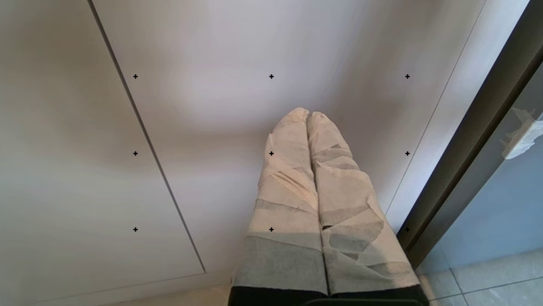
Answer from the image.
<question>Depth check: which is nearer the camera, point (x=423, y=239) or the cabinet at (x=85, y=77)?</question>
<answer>the cabinet at (x=85, y=77)</answer>
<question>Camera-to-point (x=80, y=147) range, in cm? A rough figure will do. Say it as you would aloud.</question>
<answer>forty-six centimetres</answer>
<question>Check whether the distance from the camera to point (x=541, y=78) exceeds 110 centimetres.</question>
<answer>no</answer>
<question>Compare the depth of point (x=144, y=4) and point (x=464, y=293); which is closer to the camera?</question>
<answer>point (x=144, y=4)</answer>
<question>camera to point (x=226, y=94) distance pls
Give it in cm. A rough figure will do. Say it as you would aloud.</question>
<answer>forty-four centimetres</answer>
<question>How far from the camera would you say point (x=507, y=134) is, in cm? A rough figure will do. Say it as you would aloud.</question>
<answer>fifty-six centimetres</answer>
